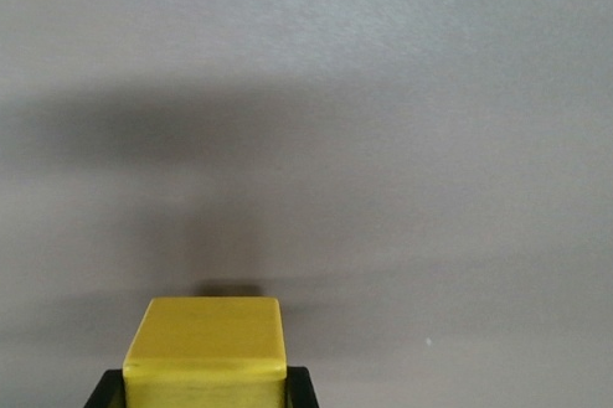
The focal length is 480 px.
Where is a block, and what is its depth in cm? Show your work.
Pixel: (206, 396)
Edge pixels: (126, 396), (285, 394)
Apparent span = √((285 - 126)² + (396 - 394)²) = 159 px
True span ≈ 4.8 cm
Depth = focal length · true span / apparent span = 480 · 4.8 / 159 = 14.5 cm
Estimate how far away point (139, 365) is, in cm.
14.3
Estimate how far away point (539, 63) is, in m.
0.171
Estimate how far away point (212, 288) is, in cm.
20.2
